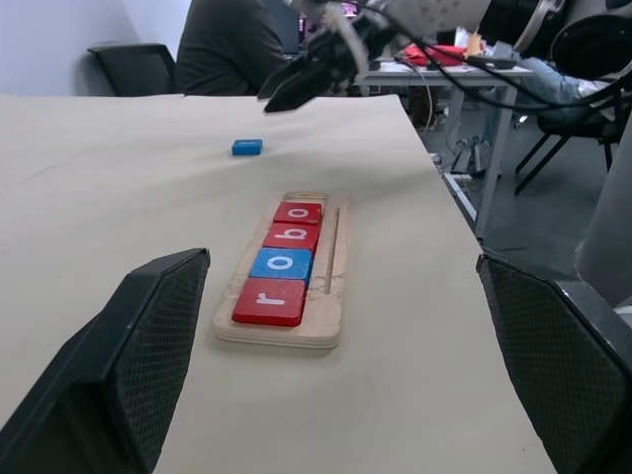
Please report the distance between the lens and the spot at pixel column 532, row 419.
7.8 centimeters

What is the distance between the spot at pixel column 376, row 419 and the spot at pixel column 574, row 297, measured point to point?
9.4 centimeters

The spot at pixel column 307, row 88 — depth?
37.4 centimeters

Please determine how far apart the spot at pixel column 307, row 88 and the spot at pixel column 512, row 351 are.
33.6 centimeters

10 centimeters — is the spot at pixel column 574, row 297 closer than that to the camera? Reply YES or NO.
YES

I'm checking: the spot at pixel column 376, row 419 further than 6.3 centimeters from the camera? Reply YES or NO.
YES

